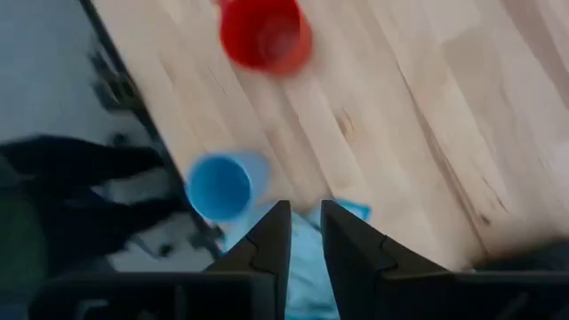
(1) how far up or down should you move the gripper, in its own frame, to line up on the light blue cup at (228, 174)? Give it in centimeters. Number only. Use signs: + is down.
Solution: 9.0
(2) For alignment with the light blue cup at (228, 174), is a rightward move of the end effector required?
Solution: no
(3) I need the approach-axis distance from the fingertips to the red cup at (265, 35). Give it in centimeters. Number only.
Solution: 29.9
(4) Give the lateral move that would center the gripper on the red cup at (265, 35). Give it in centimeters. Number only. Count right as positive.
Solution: -3.2
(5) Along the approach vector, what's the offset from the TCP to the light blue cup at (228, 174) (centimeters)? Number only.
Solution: 24.5
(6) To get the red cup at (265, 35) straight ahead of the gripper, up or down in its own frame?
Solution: up
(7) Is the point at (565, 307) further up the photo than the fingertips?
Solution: no
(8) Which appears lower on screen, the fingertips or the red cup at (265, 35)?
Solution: the fingertips
